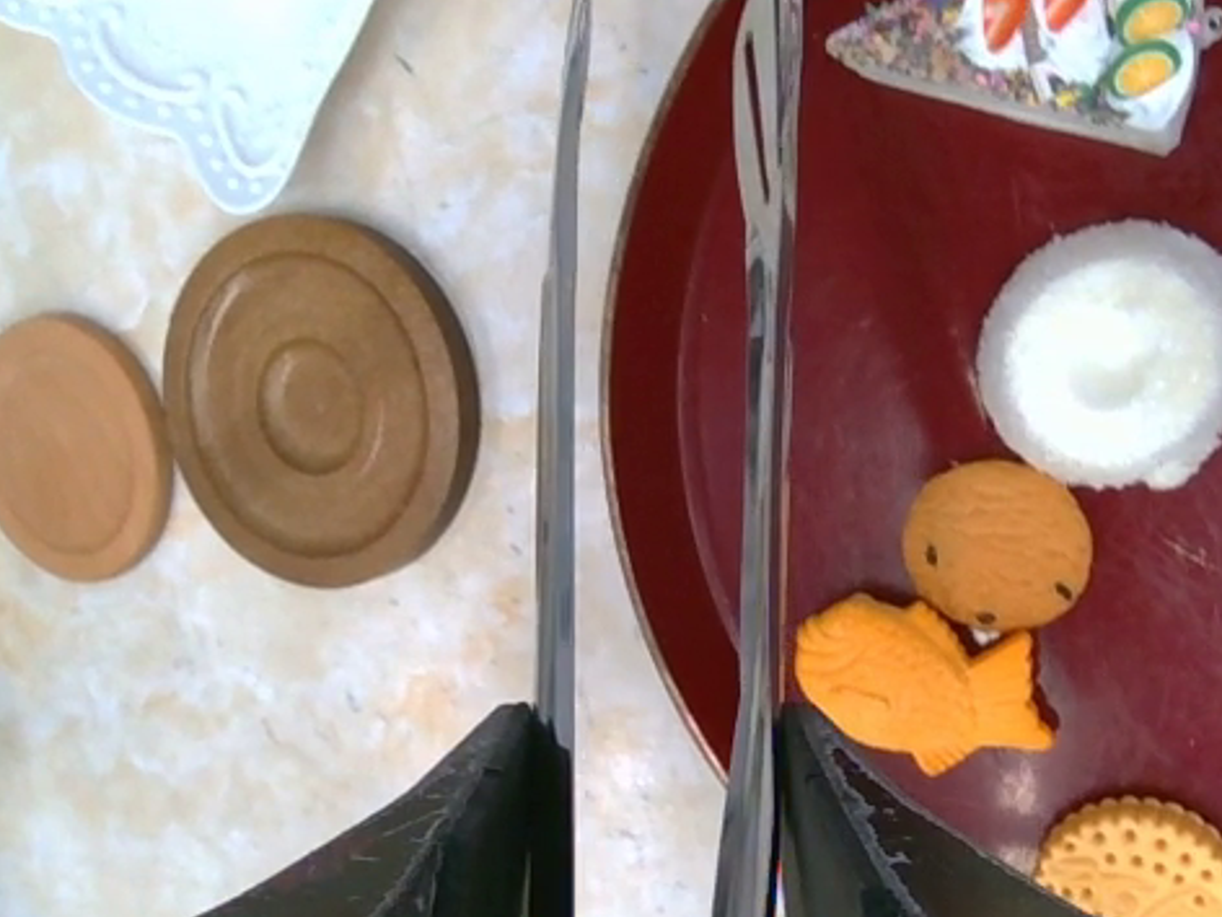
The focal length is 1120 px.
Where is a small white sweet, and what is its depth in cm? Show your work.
Position in the image: (1119, 340)
Opposite edges: (1056, 478), (1178, 232)
Apparent size = sqrt((1178 - 1056)^2 + (478 - 232)^2) = 275 px
Actual size: about 5.5 cm
Depth = focal length * actual size / apparent size = 1120 * 5.5 / 275 = 22.4 cm
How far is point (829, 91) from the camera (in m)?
0.261
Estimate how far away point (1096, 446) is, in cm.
23.1
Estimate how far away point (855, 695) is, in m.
0.271
